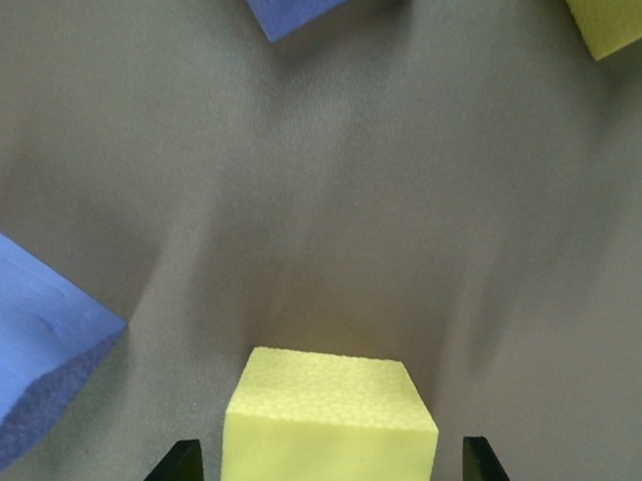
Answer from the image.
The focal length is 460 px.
Input: To aim straight at the purple block at 280,12, how far up or down in the gripper's frame should the gripper travel?
Options: down 152 mm | up 152 mm
Output: up 152 mm
Input: How far the fingers are from the blue block at 47,334?
Options: 99 mm | 214 mm | 145 mm
Output: 99 mm
Input: Which direction, up or down in its own view, must the hand go to point right at the yellow block at 329,435?
Options: up | down
Output: up
Input: What left-right shift would put the TCP in line with the purple block at 280,12?
Output: Left 18 mm
Input: how far do the fingers have to go forward to get to the purple block at 280,12
Output: 12 mm
